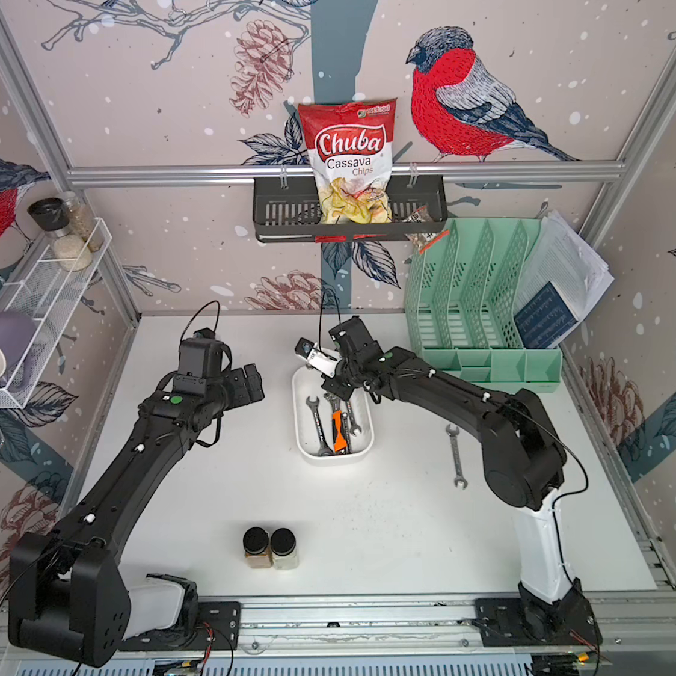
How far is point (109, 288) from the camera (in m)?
1.171
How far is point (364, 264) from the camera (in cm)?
119.1
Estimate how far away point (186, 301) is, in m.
1.256
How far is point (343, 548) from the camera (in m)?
0.833
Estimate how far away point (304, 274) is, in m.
1.208
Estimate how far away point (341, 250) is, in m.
1.157
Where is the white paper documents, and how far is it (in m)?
(560, 254), 1.003 m
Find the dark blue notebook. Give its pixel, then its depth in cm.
(546, 316), 104.1 cm
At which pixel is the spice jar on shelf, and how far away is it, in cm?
(72, 253), 84.5 cm
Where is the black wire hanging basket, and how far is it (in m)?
(285, 209), 0.964 m
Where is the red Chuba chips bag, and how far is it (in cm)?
(353, 177), 85.8 cm
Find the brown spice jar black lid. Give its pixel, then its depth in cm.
(256, 540), 75.0 cm
